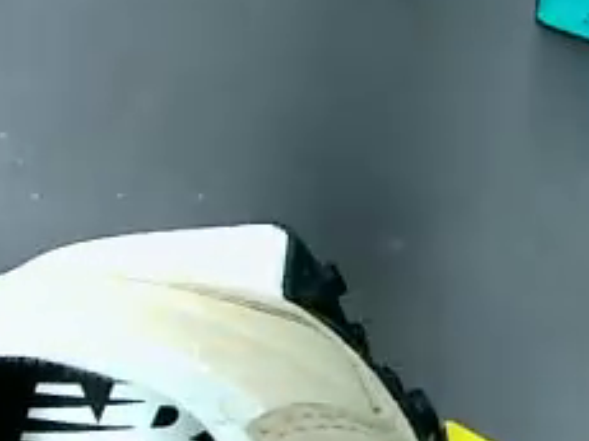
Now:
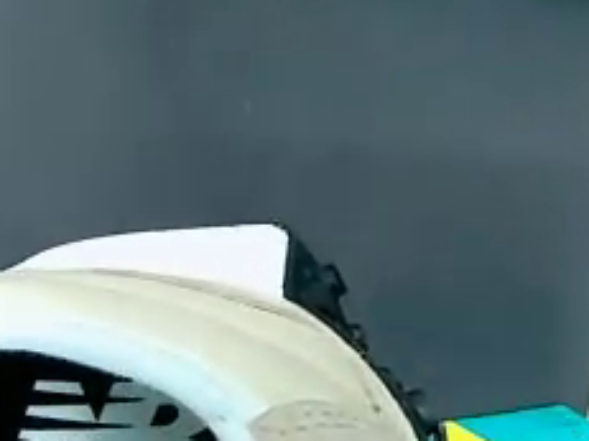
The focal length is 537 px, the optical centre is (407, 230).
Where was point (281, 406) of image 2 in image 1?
on the gripper
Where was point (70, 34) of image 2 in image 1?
hidden
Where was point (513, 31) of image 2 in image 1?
out of view
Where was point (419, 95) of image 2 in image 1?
out of view
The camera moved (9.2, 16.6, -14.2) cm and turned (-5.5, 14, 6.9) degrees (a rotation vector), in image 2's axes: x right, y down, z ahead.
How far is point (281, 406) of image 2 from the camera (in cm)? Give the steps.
Match in image 1: it moves with the camera, so can't triangulate
Depth by eye ≈ 6.8 cm
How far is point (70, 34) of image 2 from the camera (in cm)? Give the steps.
Match in image 1: hidden, so can't triangulate
Depth by eye ≈ 30.2 cm
